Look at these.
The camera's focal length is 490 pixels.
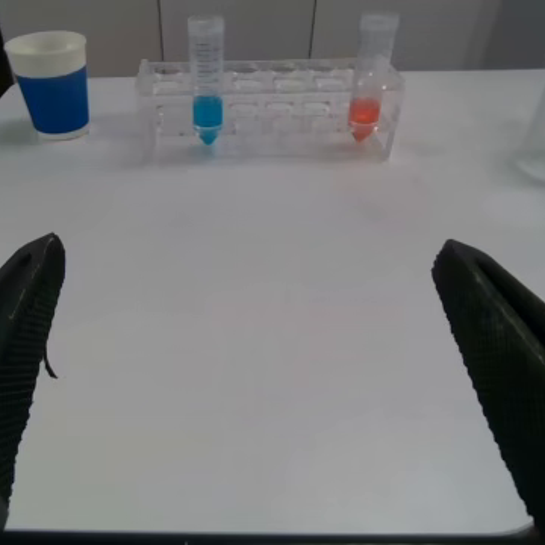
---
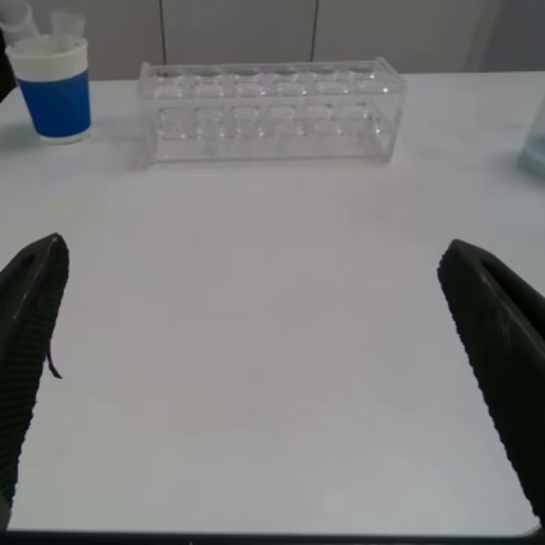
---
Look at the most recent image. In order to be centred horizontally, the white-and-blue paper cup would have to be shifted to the right.
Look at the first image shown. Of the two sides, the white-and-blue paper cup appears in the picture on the left.
